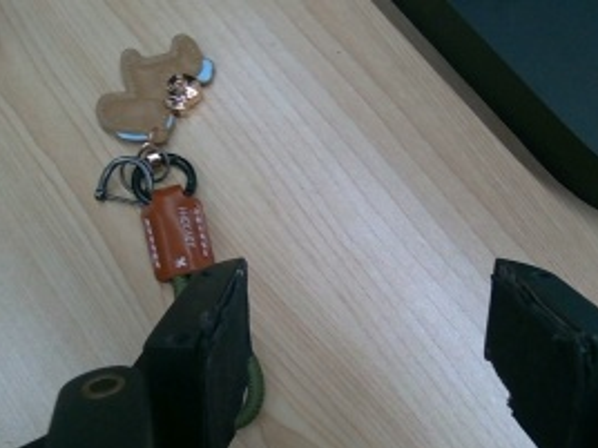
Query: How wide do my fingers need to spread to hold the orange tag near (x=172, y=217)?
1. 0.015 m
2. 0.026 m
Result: 2
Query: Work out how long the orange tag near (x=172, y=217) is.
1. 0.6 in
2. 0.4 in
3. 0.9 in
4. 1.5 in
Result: 4
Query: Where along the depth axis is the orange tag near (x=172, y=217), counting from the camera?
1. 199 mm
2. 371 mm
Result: 1
